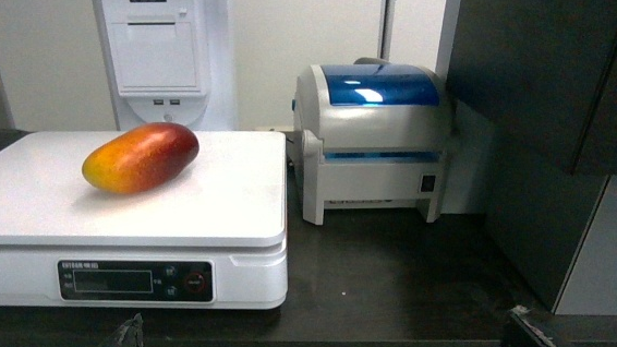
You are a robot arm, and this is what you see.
The dark red mango at (140, 157), left of the hand or right of it? left
Is the gripper going to be short of the dark red mango at (140, 157) even after moving 50 cm in the direction it points? No
How far does the arm still need to advance before the fingertips are even with the scale at (51, 206), in cm? Just the number. 28.6
How far does the scale at (51, 206) sit to either side of the jaws, in cm? left 22.2
